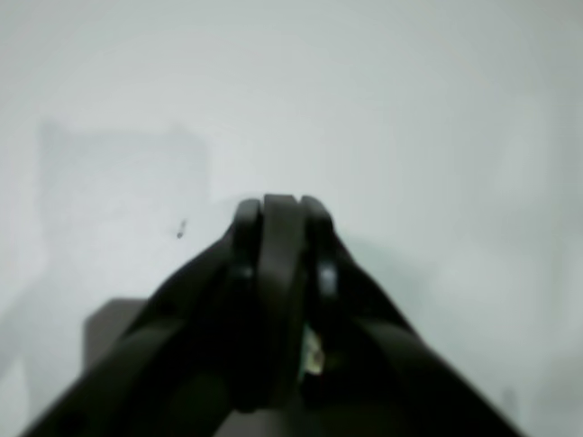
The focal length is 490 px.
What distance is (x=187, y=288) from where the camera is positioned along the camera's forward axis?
0.284ft

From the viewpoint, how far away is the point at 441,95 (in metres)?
0.131

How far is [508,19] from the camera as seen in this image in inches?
5.42

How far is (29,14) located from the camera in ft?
0.372

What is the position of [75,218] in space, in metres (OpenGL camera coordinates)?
(-0.050, 0.000, -0.110)

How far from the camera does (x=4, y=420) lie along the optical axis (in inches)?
4.03

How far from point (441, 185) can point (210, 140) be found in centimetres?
6.0

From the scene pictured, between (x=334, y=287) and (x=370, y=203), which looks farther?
(x=370, y=203)

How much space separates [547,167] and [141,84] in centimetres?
10.8

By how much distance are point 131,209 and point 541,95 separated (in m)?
0.112

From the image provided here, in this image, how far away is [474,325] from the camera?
4.97 inches

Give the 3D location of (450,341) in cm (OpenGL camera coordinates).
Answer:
(4.0, -3.1, -12.4)

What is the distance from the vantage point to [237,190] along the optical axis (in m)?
0.118

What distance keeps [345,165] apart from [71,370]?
81mm

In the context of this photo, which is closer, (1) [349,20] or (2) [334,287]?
(2) [334,287]

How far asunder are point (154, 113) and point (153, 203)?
0.84 inches

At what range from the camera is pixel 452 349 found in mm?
124

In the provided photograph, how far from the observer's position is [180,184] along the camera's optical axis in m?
0.116

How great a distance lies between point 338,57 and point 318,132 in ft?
0.067

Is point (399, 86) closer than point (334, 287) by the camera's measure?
No

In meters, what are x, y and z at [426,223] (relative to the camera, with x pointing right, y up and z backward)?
(0.034, -0.001, -0.127)
